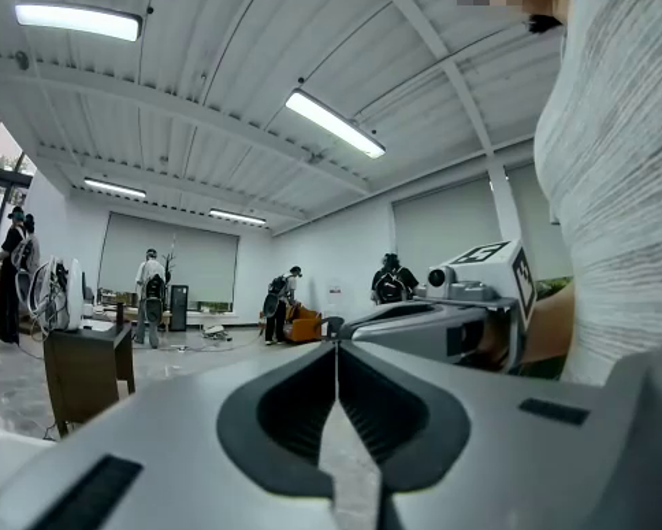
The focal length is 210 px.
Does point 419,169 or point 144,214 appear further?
point 144,214

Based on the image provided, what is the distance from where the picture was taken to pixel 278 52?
113.2 cm

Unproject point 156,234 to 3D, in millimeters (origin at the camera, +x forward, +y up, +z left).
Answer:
(3928, 605, 4025)

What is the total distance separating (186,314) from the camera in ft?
13.63

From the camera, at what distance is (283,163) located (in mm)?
2772

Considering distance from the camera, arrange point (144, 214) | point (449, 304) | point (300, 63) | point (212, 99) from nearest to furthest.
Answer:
point (449, 304) < point (300, 63) < point (212, 99) < point (144, 214)

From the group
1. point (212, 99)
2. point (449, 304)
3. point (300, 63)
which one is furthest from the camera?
point (212, 99)

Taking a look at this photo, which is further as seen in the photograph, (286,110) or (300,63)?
(286,110)

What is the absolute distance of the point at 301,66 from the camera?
127.5cm

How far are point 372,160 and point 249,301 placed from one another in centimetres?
433.9

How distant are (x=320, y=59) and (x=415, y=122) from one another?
1.25m

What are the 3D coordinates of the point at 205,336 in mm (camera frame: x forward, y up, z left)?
(3795, -1488, 2527)

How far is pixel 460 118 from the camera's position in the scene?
1752mm

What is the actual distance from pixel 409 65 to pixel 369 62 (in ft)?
1.13

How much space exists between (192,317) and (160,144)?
3.79 m

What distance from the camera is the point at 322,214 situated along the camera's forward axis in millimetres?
4289

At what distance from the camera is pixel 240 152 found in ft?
8.06

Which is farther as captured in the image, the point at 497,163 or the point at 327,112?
the point at 497,163

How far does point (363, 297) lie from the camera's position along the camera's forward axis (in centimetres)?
349.8

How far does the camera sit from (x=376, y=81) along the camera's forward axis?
141.6 centimetres

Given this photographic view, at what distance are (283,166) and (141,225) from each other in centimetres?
376.5

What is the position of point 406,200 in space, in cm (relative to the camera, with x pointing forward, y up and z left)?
(311.6, 102.6, -123.0)

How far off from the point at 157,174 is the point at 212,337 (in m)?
3.24
